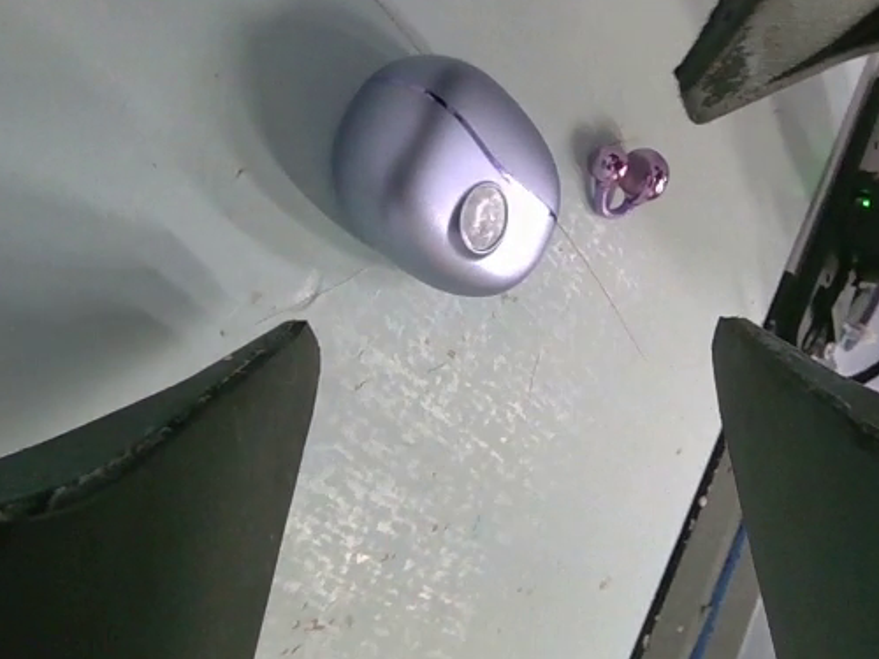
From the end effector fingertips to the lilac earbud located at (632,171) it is 11.9 cm.
